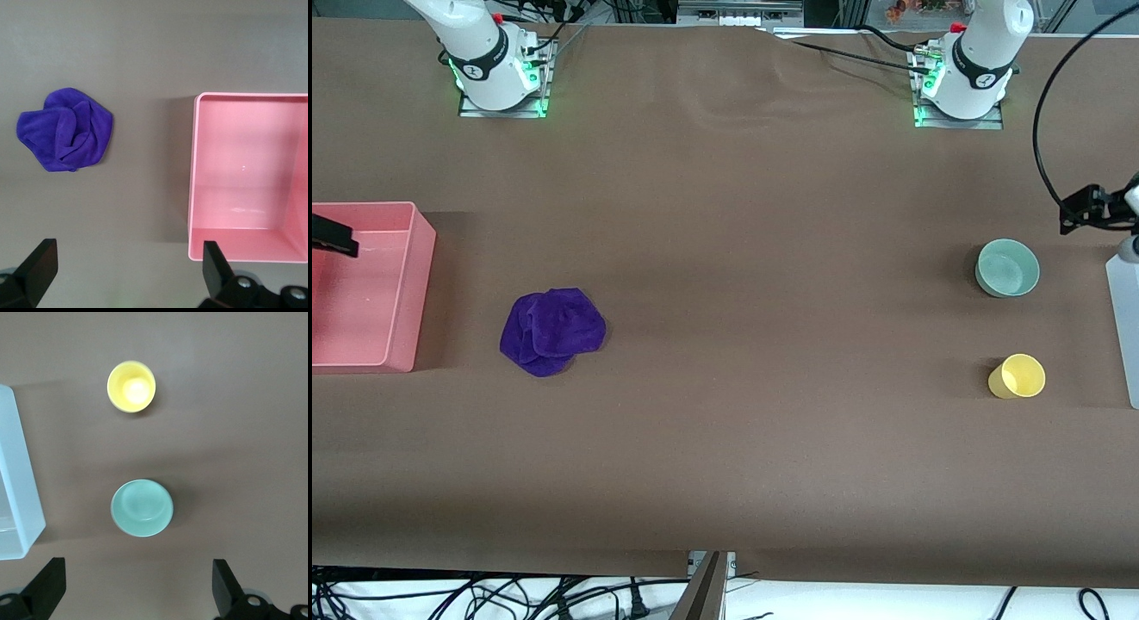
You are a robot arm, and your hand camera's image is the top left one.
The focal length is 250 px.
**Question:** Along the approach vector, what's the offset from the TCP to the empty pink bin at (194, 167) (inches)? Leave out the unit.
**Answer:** 10.9

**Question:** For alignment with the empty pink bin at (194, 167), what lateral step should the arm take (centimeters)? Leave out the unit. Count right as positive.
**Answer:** +9.2

